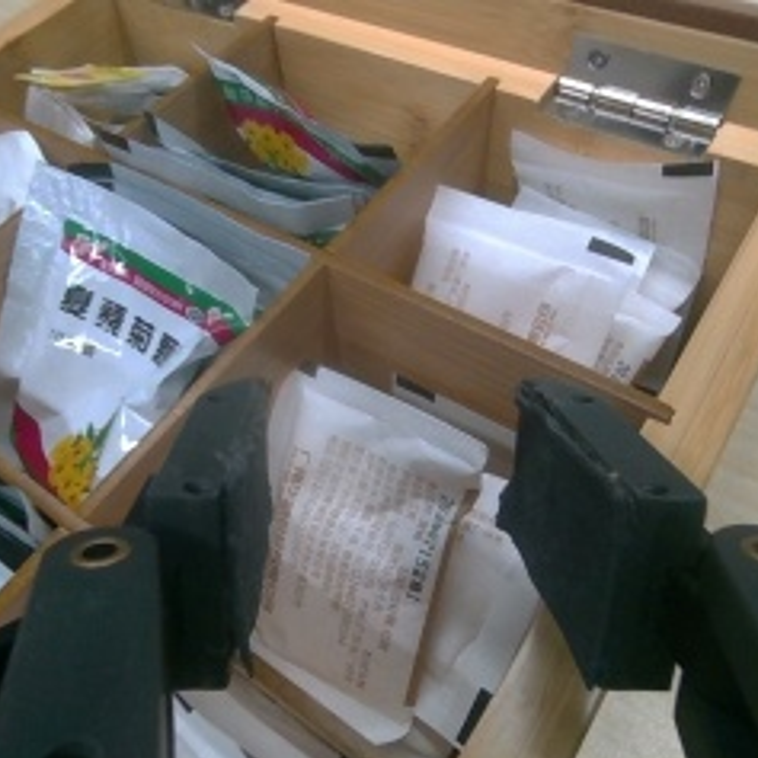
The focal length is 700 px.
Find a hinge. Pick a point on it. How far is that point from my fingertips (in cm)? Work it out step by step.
Where the fingertips would meet: pixel (383, 424), depth ≈ 11.2 cm
Hinge: pixel (650, 97), depth ≈ 16.1 cm
Ahead = object depth − fingertip depth = 16.1 − 11.2 = 4.9 cm
Right of the fingertips ≈ 6.6 cm
Down from the fingertips ≈ -7.3 cm
Distance = √(ahead² + right² + down²) = √(4.9² + 6.6² + (-7.3)²) = 11.0 cm
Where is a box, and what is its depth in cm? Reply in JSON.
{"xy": [426, 75], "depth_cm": 17.9}
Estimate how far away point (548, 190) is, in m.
0.175
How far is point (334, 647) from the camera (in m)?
0.135
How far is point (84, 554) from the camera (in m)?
0.067
